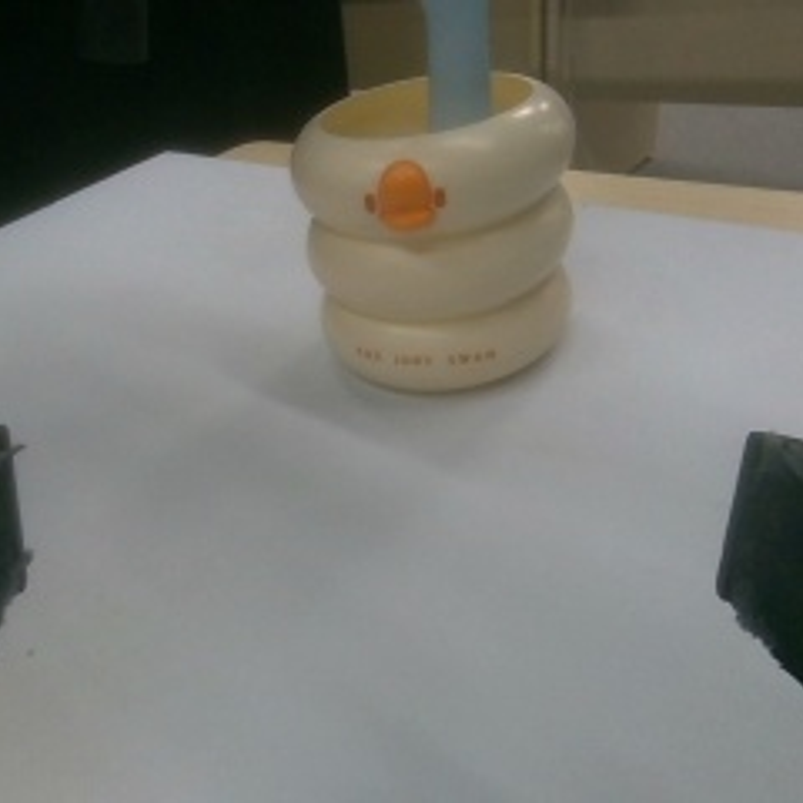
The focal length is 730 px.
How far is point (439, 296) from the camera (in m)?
0.256
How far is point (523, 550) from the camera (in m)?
0.219
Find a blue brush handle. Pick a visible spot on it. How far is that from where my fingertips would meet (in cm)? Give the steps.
Where the fingertips would meet: pixel (357, 443), depth ≈ 11.2 cm
Blue brush handle: pixel (450, 58), depth ≈ 24.4 cm
Forward = object depth − fingertip depth = 24.4 − 11.2 = 13.2 cm
Right of the fingertips ≈ 4.2 cm
Down from the fingertips ≈ -12.2 cm
Straight-line distance = √(forward² + right² + down²) = √(13.2² + 4.2² + (-12.2)²) = 18.5 cm
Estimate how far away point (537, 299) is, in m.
0.271
